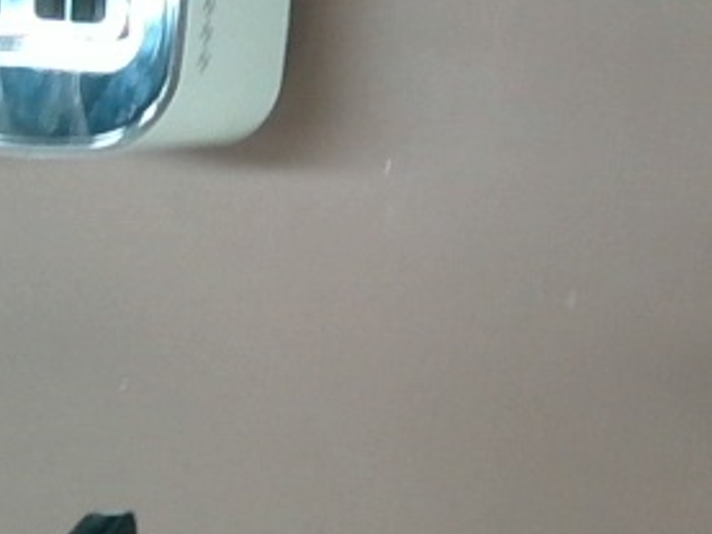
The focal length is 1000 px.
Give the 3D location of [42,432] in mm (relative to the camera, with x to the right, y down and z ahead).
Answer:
(-202, 107, 692)

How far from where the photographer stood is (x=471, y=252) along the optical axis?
0.609 meters

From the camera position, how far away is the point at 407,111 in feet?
1.989

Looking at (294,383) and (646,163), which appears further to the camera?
(294,383)

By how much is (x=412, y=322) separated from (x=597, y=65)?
0.194m

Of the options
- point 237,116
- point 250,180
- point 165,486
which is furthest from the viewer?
point 165,486

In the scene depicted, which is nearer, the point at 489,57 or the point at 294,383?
the point at 489,57

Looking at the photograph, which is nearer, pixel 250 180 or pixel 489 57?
pixel 489 57

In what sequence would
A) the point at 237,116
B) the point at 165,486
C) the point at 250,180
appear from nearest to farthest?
the point at 237,116 < the point at 250,180 < the point at 165,486

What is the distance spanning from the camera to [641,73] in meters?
0.570

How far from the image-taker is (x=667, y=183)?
575 mm

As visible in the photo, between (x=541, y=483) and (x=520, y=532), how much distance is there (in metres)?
0.034

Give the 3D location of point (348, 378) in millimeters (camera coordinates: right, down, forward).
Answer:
(-3, 69, 638)

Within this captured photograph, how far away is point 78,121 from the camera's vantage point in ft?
1.549

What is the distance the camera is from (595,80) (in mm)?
577

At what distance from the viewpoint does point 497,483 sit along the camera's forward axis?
0.625 m

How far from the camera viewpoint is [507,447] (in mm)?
620

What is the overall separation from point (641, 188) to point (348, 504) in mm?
272

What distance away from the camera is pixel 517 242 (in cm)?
60.1

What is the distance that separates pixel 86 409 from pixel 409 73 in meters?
0.304

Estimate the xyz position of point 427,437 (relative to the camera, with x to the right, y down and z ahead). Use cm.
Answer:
(4.7, 10.6, 63.1)

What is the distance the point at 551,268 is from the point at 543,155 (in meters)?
0.069

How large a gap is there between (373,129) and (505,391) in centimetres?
18.1
